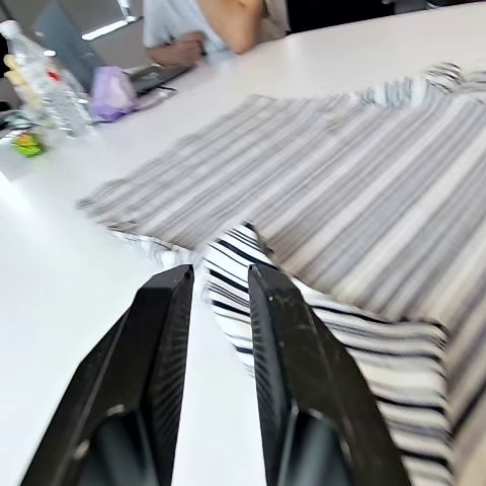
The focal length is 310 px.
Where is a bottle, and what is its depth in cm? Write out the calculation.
Pixel: (64, 101)
Opposite edges: (28, 87), (57, 66)
Span in pixels = sqrt((57 - 28)^2 + (87 - 66)^2) = 36 px
True span ≈ 7.5 cm
Distance from the camera = focal length * true span / span in pixels = 310 * 7.5 / 36 = 64.6 cm
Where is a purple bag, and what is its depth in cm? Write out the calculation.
Pixel: (113, 100)
Opposite edges: (91, 94), (135, 94)
Span in pixels = 135 - 91 = 44 px
True span ≈ 10.4 cm
Distance from the camera = focal length * true span / span in pixels = 310 * 10.4 / 44 = 73.3 cm
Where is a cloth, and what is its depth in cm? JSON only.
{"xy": [388, 194], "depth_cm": 22.2}
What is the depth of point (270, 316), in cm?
6.7
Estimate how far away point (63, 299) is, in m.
0.24
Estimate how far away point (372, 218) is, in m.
0.21
